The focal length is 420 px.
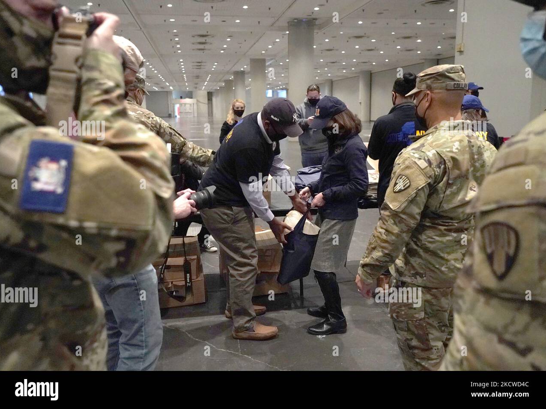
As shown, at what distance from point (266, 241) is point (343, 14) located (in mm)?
11244

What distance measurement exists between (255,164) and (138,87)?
100 cm

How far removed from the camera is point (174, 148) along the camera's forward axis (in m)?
3.43

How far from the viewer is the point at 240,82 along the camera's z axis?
3088cm

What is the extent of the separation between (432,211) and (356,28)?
49.5 ft

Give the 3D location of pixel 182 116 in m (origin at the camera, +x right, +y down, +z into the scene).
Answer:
(-11.54, -11.24, 52.91)

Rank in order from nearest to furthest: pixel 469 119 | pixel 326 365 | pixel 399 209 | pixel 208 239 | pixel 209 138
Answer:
pixel 399 209
pixel 326 365
pixel 469 119
pixel 208 239
pixel 209 138

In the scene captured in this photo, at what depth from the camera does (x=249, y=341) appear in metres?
3.09

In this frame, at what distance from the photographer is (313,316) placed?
136 inches

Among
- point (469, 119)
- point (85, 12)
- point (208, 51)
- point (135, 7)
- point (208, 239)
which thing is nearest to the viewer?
point (85, 12)

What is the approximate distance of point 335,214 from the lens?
3.12m

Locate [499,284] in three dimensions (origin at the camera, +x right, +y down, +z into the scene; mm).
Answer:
(405, 144, 747)

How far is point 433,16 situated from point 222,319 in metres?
13.7

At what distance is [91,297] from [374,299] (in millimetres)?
3255

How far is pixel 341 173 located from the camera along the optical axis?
3146 millimetres

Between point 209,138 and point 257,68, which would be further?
point 257,68

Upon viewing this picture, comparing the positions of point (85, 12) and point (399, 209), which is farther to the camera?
point (399, 209)

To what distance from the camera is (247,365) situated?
2.77m

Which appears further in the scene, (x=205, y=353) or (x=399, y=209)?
(x=205, y=353)

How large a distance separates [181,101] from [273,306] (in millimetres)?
56331

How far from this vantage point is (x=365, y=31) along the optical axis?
15.8 metres

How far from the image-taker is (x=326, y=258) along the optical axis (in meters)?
3.15

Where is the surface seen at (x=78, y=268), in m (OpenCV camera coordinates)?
(-0.35, 0.11, 0.74)
